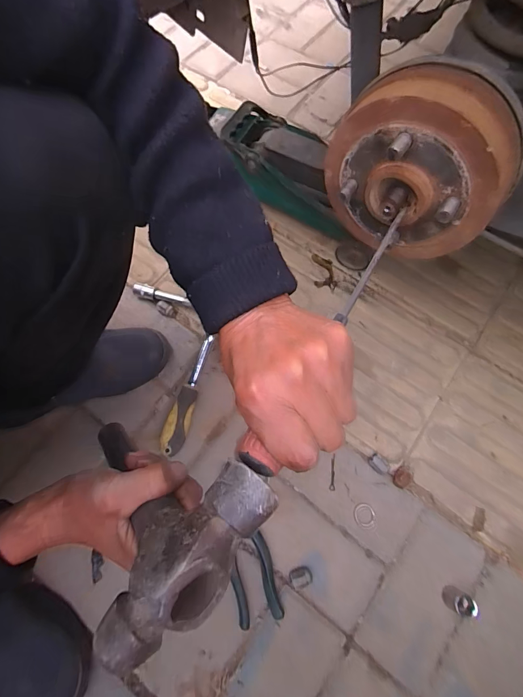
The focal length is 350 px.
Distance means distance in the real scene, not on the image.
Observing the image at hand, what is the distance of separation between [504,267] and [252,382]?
0.656 metres

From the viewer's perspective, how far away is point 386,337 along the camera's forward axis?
1.926ft

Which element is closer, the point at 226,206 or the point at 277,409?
the point at 277,409

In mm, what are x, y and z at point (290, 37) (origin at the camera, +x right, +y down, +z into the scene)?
(72, -784, 871)

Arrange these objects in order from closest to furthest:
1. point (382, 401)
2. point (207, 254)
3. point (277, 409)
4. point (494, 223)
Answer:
1. point (277, 409)
2. point (207, 254)
3. point (494, 223)
4. point (382, 401)

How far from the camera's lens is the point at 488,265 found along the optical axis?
2.101 ft

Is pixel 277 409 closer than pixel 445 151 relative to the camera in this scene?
Yes

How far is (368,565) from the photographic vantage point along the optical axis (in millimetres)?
473

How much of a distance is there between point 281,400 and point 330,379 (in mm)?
34

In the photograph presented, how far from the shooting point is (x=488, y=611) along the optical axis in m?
0.455

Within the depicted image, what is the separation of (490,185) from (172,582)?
1.188 feet

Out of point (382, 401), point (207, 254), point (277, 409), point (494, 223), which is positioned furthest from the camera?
point (382, 401)

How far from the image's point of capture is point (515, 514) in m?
0.490

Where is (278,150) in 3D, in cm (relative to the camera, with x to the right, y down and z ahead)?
(2.7, -31.6, 55.1)

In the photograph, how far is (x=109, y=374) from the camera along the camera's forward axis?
20.39 inches

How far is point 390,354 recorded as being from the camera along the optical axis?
1.889ft

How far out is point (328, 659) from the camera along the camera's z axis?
437 millimetres

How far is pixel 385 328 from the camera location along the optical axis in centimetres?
59.4

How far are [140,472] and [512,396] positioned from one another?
0.583 metres

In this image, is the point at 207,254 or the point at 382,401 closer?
the point at 207,254

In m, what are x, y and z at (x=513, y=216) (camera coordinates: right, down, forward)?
(0.309, -0.163, 0.425)

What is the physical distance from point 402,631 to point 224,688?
0.234m

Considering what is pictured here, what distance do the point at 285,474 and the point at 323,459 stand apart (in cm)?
6.2
